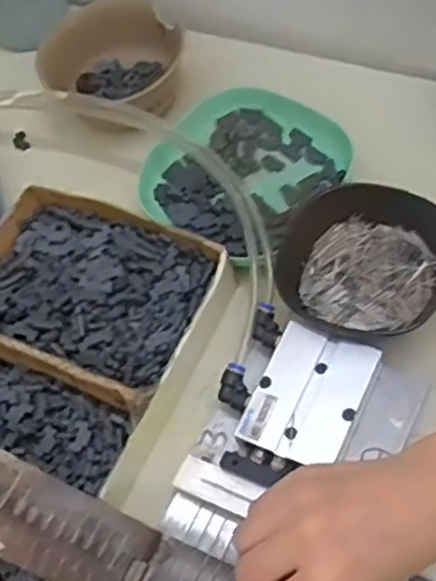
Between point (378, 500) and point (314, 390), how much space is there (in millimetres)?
103

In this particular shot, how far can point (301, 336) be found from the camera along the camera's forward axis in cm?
43.4

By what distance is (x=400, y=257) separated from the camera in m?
0.46

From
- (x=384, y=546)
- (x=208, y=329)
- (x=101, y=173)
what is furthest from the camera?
(x=101, y=173)

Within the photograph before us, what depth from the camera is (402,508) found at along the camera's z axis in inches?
12.68

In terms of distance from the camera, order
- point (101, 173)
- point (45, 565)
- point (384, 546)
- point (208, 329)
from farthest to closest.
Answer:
point (101, 173), point (208, 329), point (45, 565), point (384, 546)

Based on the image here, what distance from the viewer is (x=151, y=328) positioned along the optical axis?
45.8 cm

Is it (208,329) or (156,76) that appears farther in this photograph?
(156,76)

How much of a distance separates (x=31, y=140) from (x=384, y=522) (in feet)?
1.43

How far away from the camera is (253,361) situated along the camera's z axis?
458 mm

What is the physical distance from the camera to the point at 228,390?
43.3cm

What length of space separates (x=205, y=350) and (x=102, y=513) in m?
0.14

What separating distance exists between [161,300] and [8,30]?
1.081 ft

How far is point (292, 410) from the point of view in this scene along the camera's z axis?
0.41m

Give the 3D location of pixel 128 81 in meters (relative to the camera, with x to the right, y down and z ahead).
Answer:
(-0.072, -0.169, 0.603)

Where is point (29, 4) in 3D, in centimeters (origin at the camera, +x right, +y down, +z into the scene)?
(-15.8, -24.0, 64.1)

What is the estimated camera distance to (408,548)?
0.31 meters

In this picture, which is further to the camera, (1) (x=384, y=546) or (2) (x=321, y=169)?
(2) (x=321, y=169)

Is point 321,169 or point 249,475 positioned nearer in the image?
point 249,475

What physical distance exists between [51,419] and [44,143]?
0.27 meters

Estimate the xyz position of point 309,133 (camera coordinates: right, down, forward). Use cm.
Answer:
(7.0, -11.7, 54.1)

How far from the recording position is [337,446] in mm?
394

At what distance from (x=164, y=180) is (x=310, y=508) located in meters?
0.30
